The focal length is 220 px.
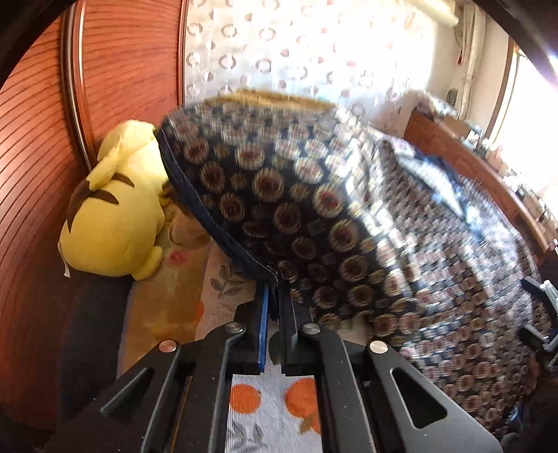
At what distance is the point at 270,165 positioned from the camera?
9.8cm

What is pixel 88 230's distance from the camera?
253mm

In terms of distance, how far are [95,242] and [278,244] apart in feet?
1.07

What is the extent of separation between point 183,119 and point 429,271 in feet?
0.77

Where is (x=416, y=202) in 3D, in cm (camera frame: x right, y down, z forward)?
(19.2, -4.4, 24.1)

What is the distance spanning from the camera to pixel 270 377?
0.334ft

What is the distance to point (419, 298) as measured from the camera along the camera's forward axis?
12.3cm

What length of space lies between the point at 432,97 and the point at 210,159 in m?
2.35

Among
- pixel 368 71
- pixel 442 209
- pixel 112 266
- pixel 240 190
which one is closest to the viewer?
pixel 240 190

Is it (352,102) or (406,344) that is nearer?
(406,344)

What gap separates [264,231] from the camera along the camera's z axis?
0.347ft

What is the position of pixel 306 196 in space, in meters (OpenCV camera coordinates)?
(0.015, -0.018, 0.099)

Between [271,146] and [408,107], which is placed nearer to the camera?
[271,146]

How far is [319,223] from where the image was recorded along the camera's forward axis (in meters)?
0.10

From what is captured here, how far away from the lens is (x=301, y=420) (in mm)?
86

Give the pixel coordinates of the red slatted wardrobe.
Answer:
(35, 139)

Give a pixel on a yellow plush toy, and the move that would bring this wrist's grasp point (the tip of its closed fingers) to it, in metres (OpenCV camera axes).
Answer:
(115, 216), offset (-0.253, -0.065, 0.151)

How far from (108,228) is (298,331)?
33.7 cm

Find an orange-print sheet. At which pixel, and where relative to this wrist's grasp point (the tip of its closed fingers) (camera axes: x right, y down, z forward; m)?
(265, 401), offset (-0.004, 0.055, -0.039)

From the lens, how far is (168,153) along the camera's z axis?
0.335 feet
